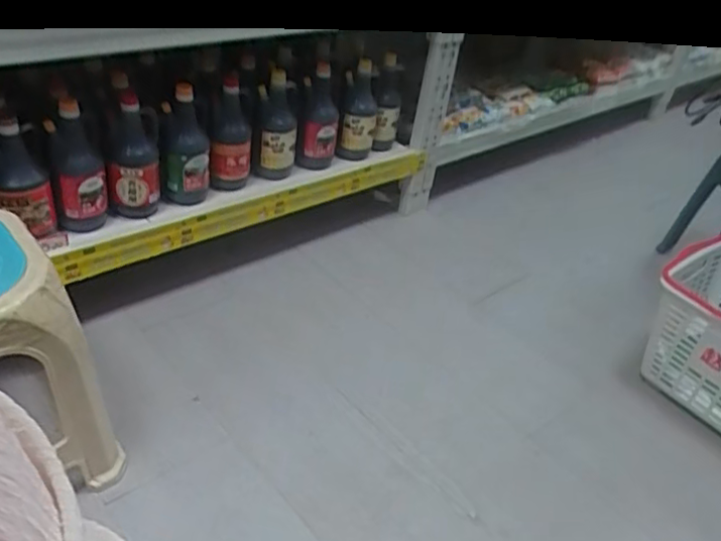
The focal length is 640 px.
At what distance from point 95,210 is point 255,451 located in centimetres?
48.1

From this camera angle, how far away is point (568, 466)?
1.014 meters

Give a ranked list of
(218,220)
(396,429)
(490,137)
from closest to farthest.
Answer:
(396,429)
(218,220)
(490,137)

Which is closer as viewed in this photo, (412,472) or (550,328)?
(412,472)

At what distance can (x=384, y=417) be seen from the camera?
1.063 m

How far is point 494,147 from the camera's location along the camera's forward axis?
178.3 cm

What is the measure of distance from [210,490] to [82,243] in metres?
0.460

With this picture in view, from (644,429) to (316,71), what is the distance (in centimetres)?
99.5

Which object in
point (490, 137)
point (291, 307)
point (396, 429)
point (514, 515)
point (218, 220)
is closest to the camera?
point (514, 515)

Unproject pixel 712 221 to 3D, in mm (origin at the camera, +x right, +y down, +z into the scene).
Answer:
(875, -121, 1578)

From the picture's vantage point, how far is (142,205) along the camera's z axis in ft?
3.763

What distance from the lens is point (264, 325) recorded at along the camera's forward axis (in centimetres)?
124.0

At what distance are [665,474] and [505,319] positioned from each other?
0.428 m

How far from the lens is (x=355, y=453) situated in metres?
1.004

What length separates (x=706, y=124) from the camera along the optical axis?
140.5 centimetres

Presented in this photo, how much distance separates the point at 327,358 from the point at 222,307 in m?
0.239

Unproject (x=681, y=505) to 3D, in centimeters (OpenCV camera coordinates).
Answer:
(49.5, 36.2, 98.0)

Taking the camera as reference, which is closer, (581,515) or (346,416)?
(581,515)

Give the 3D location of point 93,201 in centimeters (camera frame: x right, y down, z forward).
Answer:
(-44.2, -11.4, 106.6)

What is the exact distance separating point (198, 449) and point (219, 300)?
0.375 m

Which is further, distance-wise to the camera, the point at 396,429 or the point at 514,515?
the point at 396,429

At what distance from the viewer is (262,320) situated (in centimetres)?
124.5

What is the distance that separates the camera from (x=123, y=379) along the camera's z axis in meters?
1.044
